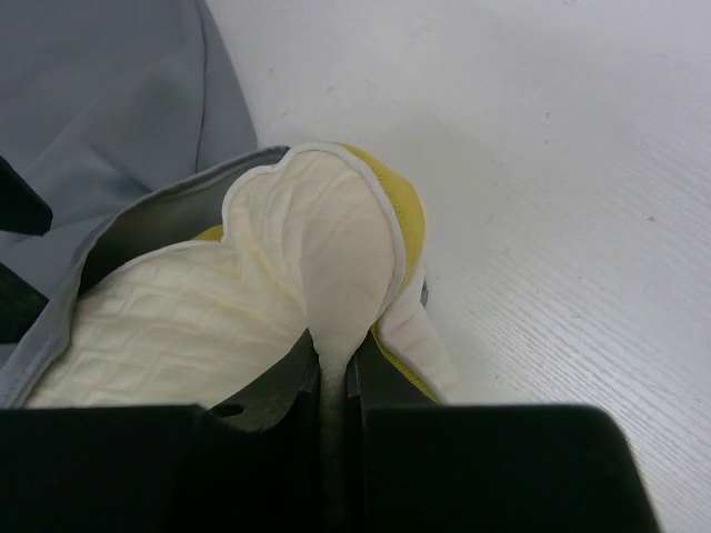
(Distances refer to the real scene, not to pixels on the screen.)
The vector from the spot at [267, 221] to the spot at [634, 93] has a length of twenty-one centimetres.
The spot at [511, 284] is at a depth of twenty-three centimetres.
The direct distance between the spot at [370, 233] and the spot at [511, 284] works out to thirteen centimetres.
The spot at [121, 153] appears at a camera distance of twenty-nine centimetres.
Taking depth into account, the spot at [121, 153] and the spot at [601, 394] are thirty-one centimetres apart.
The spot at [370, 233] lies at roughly twelve centimetres from the camera.
